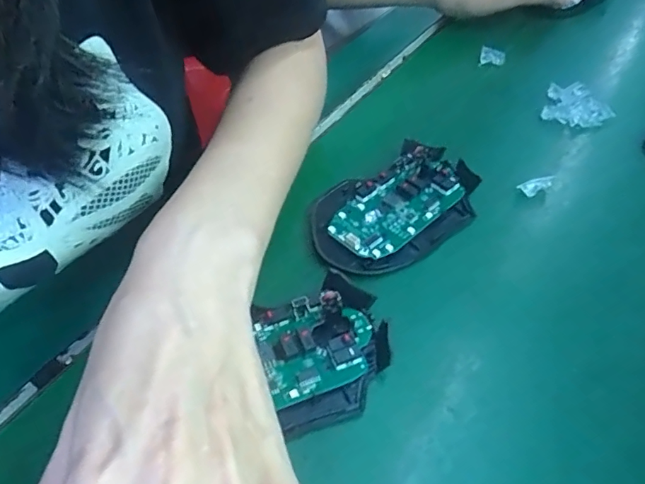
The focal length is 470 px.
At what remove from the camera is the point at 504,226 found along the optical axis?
0.50 metres

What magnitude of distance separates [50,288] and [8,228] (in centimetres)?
6.3

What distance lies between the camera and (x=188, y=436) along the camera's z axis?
143 mm

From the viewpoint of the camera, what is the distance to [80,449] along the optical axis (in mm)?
140

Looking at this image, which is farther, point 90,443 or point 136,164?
point 136,164

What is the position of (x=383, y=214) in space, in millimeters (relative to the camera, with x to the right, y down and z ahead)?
(37, -16, 281)

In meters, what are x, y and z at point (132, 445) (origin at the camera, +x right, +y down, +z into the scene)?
(-0.057, 0.061, 0.137)

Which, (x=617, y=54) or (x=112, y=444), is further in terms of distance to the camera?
(x=617, y=54)

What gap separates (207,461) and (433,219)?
0.19m

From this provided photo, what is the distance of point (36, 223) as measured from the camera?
18.7 cm

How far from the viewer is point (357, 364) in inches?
8.54

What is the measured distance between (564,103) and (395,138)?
0.820 ft

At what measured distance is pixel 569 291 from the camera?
49.2 cm

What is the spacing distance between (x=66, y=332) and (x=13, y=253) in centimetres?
6.5

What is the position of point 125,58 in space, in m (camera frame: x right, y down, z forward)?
(-0.081, -0.075, 0.189)

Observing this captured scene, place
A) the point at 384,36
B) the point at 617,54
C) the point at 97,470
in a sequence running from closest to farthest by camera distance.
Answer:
the point at 97,470 → the point at 384,36 → the point at 617,54

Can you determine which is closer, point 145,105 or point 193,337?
point 193,337

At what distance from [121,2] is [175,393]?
14.8 centimetres

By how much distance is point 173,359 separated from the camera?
15.2cm

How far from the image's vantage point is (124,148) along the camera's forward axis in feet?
0.65

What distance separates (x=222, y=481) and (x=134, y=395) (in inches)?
1.51

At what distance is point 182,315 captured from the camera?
0.16 metres

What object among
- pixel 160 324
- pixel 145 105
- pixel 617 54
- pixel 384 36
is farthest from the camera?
pixel 617 54
